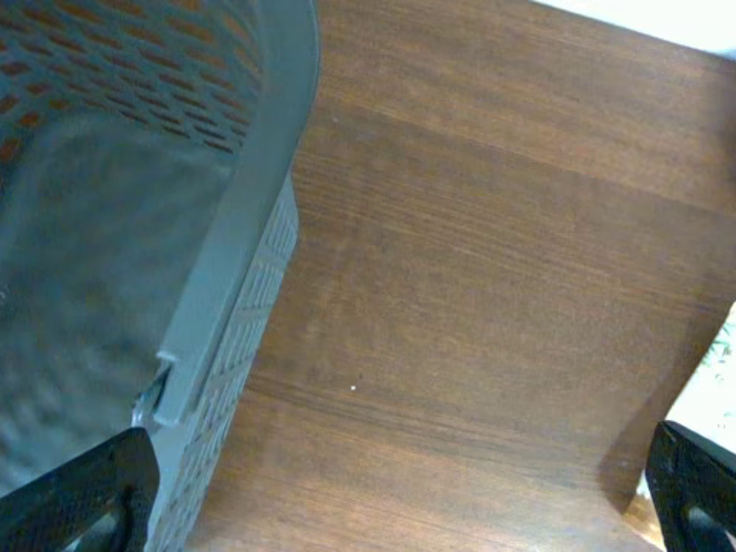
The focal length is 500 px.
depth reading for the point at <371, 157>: 17.8 inches
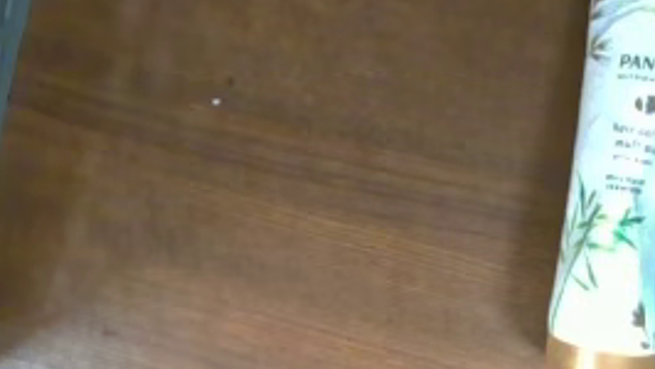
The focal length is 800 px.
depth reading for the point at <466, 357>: 14.8 inches
